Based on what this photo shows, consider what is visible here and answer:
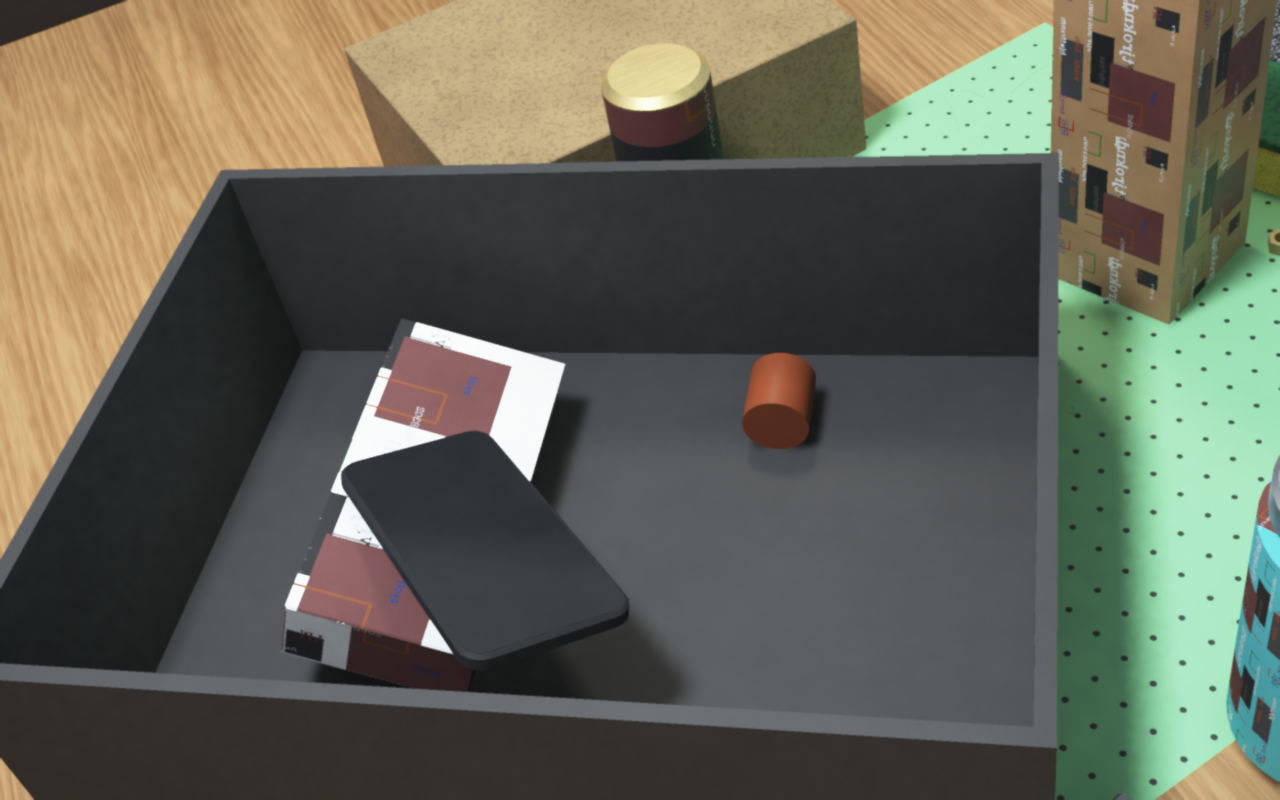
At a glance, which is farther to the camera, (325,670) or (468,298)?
(468,298)

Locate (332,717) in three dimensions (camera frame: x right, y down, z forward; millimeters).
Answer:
(-107, 111, 565)

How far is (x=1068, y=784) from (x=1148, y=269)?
0.269 metres

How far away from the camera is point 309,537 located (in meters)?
0.775

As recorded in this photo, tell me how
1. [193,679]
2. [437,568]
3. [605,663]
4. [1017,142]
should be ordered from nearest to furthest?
[193,679] → [437,568] → [605,663] → [1017,142]

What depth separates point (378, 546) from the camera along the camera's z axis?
0.691 meters

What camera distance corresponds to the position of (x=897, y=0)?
102.4 cm

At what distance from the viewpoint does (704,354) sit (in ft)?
2.690

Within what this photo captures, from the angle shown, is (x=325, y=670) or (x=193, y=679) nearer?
(x=193, y=679)

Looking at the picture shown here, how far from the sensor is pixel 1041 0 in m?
0.998

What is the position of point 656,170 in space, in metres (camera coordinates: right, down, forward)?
(0.008, -0.105, 0.740)

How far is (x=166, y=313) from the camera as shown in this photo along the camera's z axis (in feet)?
2.415

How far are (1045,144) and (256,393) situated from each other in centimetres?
44.9

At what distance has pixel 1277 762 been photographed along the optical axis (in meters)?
0.596

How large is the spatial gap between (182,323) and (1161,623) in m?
0.454

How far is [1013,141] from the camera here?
0.905 metres

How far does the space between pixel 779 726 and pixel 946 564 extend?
0.204 metres
